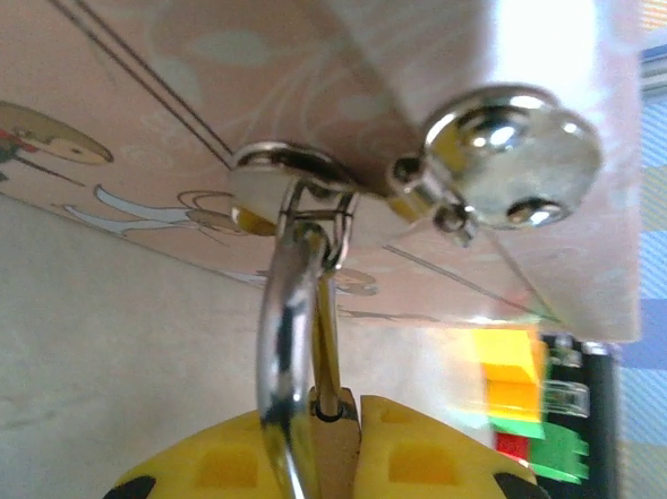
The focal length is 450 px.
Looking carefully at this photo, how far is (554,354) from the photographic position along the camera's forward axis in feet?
1.28

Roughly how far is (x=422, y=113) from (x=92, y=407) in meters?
0.08

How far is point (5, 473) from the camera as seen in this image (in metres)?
0.07

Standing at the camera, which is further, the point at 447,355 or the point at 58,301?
the point at 447,355

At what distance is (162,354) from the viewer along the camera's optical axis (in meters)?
0.10

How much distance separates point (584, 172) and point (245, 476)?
6.3cm

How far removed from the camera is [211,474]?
0.07m

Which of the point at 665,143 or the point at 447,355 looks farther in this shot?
the point at 665,143

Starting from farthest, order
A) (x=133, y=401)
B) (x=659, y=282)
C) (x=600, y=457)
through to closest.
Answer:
(x=659, y=282), (x=600, y=457), (x=133, y=401)

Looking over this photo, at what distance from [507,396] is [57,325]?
293 millimetres

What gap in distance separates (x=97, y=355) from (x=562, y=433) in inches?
13.39

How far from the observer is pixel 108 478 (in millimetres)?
83

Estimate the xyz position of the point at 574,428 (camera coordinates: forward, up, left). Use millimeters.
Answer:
(368, -148, -199)

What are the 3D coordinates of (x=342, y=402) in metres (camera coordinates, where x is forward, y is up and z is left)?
(0.082, -0.029, -0.002)

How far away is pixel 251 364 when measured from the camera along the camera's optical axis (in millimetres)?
118

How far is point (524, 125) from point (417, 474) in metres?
0.06

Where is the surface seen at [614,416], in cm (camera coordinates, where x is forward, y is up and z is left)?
(37.5, -14.1, -23.5)

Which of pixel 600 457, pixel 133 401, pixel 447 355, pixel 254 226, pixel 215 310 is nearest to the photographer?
pixel 254 226

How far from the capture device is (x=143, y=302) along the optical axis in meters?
0.09

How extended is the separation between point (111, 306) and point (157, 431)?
0.096ft

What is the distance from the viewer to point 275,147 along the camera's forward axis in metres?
0.05

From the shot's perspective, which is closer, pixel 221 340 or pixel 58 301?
pixel 58 301

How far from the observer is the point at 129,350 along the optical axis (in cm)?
8.8
